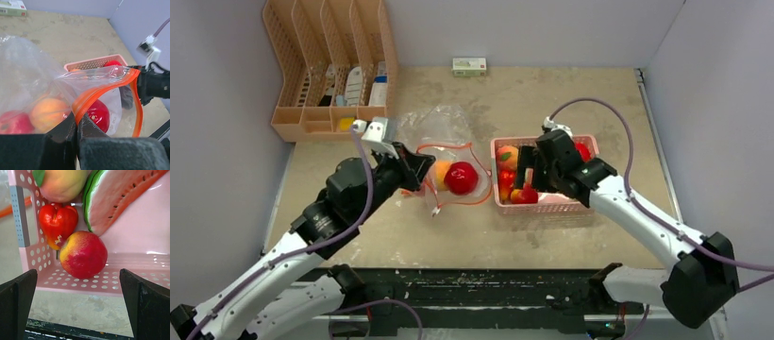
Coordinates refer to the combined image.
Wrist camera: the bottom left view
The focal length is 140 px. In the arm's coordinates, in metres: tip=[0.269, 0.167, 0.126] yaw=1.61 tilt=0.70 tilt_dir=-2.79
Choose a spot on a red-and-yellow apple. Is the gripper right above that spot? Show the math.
Red-and-yellow apple: at (83, 254)
Spot straight below the gripper: (85, 262)
Offset right in the image ~ -0.003 m
Offset up in the image ~ 0.010 m
Image right, in the arm's axes = (cos(yaw), sin(yaw)) = (cos(1.61), sin(1.61)) = (-0.039, 0.999)
Image up, in the arm's axes = (-sin(yaw), cos(yaw)) = (-0.999, -0.039)
Move = offset right * image right + offset up * image up = -0.003 * (-0.039, 0.999) + 0.010 * (-0.999, -0.039) = (-0.010, -0.003) m
Target = tip + move = (0.269, 0.167) + (-0.010, -0.003) = (0.259, 0.164) m
Distance to move = sqrt((-0.010)**2 + (-0.003)**2) = 0.010 m
Lined up (within 0.02 m)? 0.010 < 0.02, so yes
